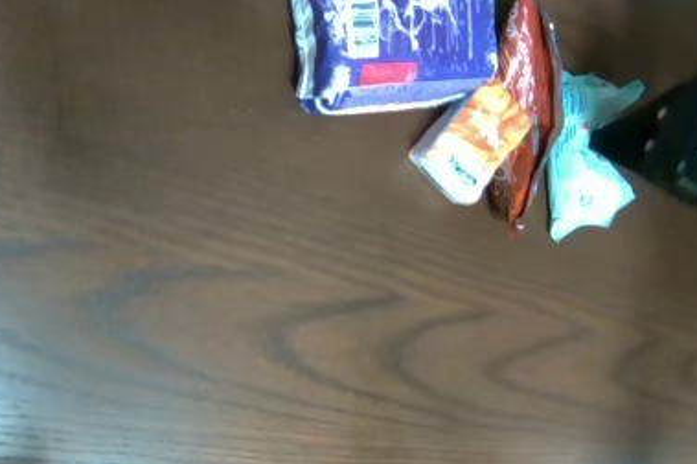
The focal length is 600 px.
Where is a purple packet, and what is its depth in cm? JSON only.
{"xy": [398, 45], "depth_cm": 34.8}
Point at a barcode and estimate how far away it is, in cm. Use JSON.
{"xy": [361, 48], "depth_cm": 34.0}
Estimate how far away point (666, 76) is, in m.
0.524
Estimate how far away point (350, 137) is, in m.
0.404
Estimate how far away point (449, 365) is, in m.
0.463
